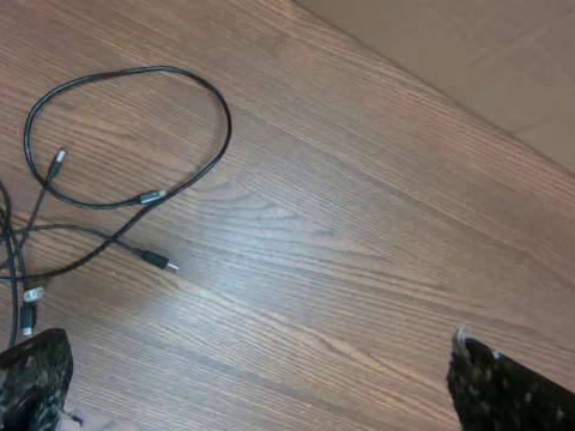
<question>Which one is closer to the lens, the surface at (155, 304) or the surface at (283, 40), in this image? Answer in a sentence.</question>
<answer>In this photo, of the surface at (155, 304) and the surface at (283, 40), the one closer to the camera is the surface at (155, 304).</answer>
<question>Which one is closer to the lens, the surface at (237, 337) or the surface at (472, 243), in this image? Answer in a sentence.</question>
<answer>In this photo, of the surface at (237, 337) and the surface at (472, 243), the one closer to the camera is the surface at (237, 337).</answer>
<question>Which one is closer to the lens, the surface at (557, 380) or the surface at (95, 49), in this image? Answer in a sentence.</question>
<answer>In this photo, of the surface at (557, 380) and the surface at (95, 49), the one closer to the camera is the surface at (95, 49).</answer>
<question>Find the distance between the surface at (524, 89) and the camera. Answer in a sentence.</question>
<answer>Judging by eye, the surface at (524, 89) is 515 mm from the camera.</answer>
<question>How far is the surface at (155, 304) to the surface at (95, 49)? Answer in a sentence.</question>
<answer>The distance of the surface at (155, 304) from the surface at (95, 49) is about 292 mm.</answer>
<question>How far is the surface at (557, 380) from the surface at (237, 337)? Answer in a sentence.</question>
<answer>The surface at (237, 337) lies at a distance from the surface at (557, 380) of about 493 mm.</answer>
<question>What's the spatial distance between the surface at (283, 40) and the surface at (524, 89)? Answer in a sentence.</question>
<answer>The direct distance between the surface at (283, 40) and the surface at (524, 89) works out to 317 mm.</answer>
